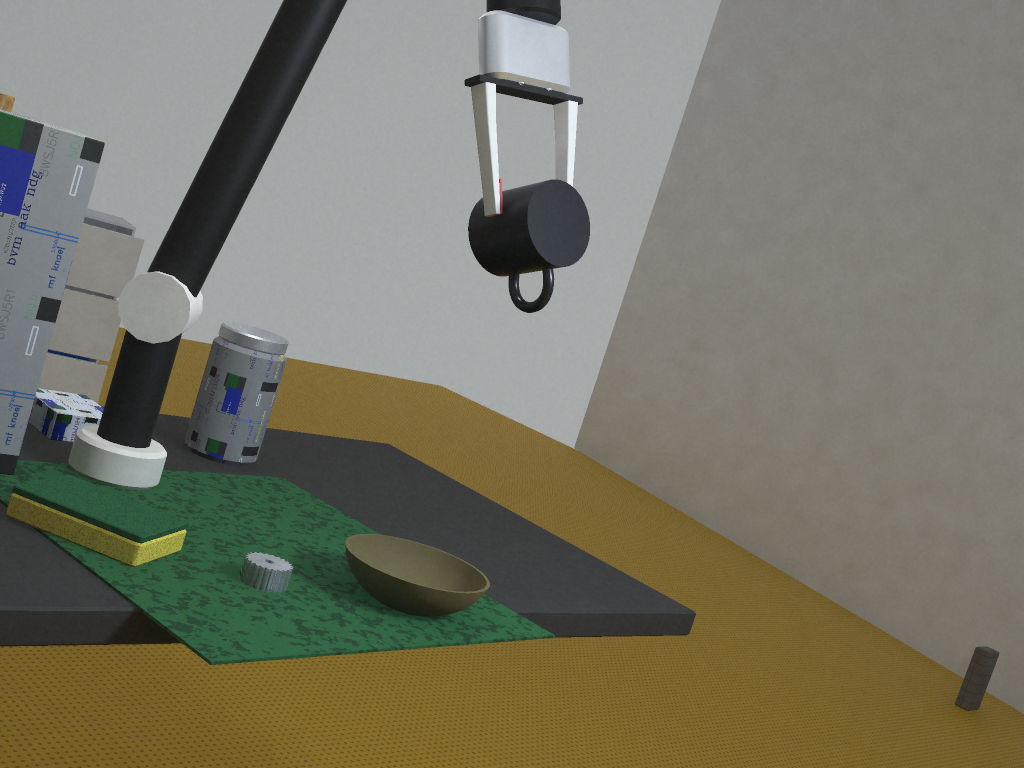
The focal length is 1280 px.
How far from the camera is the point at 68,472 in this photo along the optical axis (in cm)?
112.5

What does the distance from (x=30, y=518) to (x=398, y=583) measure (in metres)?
0.282

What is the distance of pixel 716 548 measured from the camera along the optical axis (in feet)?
17.357

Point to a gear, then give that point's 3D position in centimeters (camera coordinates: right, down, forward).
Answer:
(265, 572), at (-19.0, 14.5, 98.1)

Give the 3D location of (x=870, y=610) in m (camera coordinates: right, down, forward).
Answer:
(1.355, 0.856, 4.819)

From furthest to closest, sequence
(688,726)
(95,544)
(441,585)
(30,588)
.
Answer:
1. (688,726)
2. (441,585)
3. (95,544)
4. (30,588)

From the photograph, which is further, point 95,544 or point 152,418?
point 152,418

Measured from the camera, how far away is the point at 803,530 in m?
5.203

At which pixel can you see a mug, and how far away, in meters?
(531, 236), 1.101 meters

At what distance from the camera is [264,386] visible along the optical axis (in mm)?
1332

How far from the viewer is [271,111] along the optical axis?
1.104m

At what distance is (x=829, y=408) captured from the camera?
205.65 inches

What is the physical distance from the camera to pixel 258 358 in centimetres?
131.9

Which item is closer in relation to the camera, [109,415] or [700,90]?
[109,415]

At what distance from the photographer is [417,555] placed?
1116mm

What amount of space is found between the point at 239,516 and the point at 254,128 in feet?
1.137

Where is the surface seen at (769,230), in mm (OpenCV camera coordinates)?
(1167, -696, 5777)

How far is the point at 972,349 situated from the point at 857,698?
1.557 metres

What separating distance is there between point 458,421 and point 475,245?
5275mm
